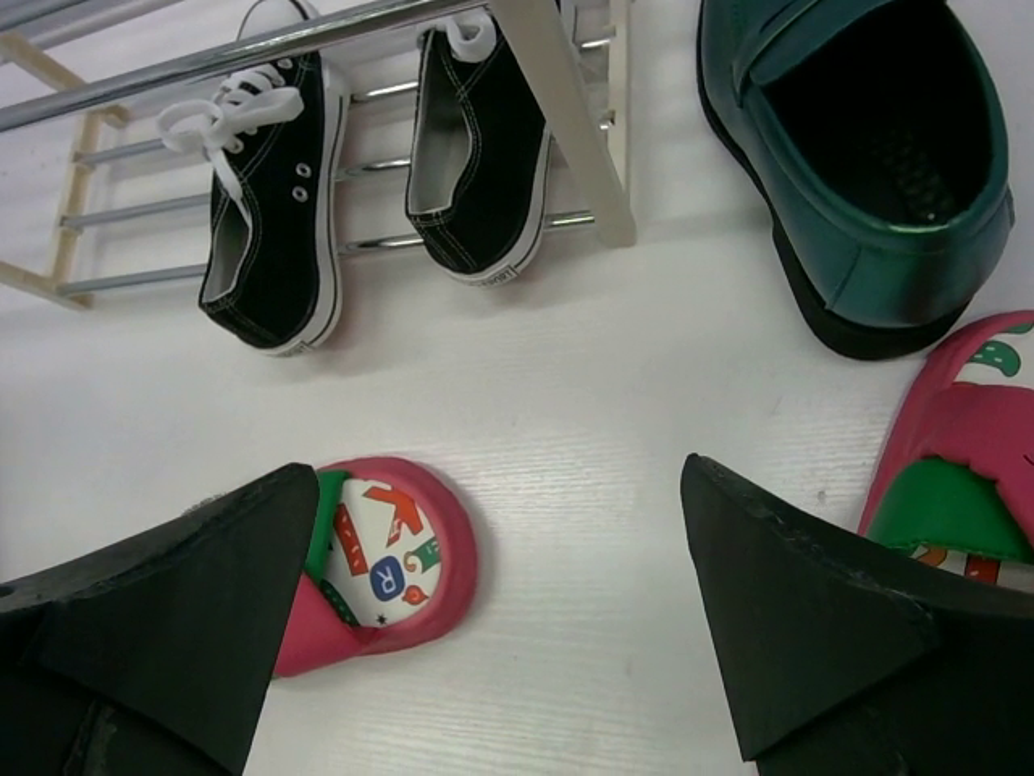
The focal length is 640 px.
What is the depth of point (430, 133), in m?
0.318
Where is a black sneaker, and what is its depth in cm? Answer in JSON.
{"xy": [475, 193], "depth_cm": 30.6}
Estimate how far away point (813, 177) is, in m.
0.254
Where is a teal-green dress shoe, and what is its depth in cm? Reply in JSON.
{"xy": [857, 109], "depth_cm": 31.0}
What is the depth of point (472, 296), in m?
0.400
